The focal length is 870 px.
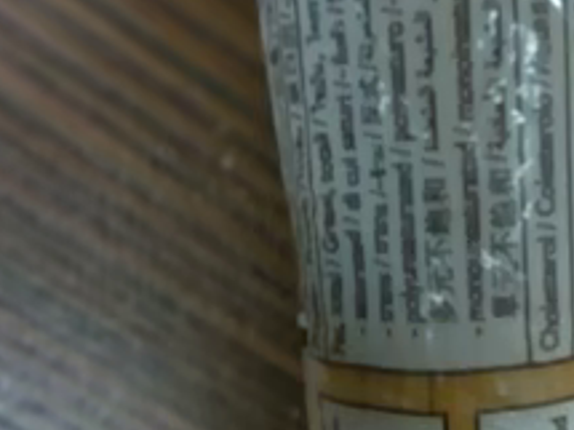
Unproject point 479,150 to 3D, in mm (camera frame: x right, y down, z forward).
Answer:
(15, -5, 67)

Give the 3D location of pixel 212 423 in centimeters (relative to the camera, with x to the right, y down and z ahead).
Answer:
(-0.9, 2.6, 11.0)

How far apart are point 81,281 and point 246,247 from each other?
19 mm

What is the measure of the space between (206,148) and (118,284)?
1.9 cm

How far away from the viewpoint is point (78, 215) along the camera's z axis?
0.11 metres

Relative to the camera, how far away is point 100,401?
11.0 centimetres

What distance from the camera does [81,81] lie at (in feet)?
0.35

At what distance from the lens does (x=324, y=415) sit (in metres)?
0.08

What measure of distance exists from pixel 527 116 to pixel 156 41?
2.03 inches

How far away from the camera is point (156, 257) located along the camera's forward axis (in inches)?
4.25

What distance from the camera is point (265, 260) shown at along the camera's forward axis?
0.353ft

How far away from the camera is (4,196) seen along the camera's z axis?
10.8cm

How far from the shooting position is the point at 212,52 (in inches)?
4.13

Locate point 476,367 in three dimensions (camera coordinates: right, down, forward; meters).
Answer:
(0.015, 0.012, 0.069)

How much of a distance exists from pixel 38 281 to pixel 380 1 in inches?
2.33

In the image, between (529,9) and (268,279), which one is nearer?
(529,9)

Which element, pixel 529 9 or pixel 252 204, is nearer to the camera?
pixel 529 9

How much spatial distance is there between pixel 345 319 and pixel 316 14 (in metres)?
0.02

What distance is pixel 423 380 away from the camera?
70 millimetres

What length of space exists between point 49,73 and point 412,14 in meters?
0.05

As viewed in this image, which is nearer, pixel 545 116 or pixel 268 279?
pixel 545 116
